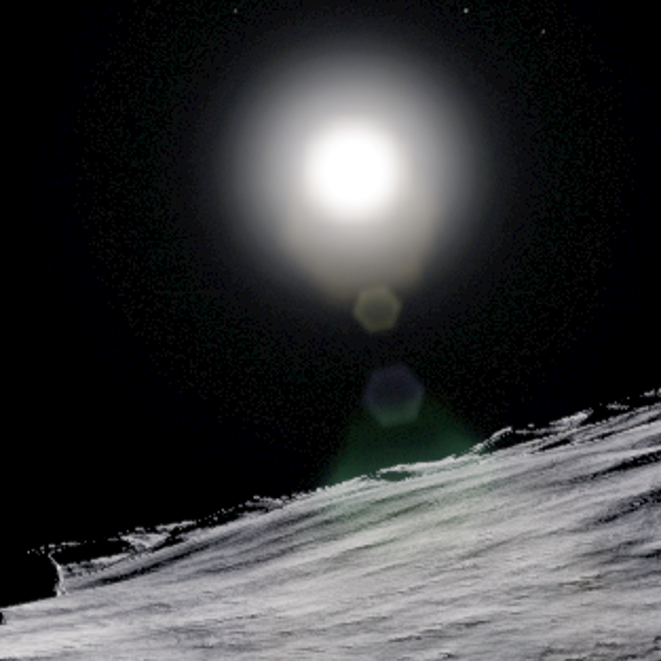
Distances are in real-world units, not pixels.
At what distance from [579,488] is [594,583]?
3450 cm

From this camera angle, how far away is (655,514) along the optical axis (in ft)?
128

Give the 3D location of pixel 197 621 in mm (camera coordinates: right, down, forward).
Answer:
(-8075, 18441, 42466)

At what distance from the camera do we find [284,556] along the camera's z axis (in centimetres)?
7745

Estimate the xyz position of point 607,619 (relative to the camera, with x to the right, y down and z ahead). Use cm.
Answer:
(989, 1040, 2293)

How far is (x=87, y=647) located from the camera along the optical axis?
38.4 meters

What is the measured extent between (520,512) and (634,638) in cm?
3719

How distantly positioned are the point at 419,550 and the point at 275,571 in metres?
19.0

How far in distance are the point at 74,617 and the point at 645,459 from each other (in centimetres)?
5657

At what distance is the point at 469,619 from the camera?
27361 millimetres

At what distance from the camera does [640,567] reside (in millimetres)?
28538

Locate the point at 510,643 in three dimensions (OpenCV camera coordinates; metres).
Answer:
(6.45, 11.22, 23.19)

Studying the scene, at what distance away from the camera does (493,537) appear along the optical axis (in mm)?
47880

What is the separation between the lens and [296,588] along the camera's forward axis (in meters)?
49.6

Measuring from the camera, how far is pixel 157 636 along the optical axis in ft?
127

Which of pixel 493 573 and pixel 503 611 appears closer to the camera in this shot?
pixel 503 611

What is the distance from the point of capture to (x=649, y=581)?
26.0 m

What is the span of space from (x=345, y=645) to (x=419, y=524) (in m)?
43.0

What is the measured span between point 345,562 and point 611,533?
87.3 ft
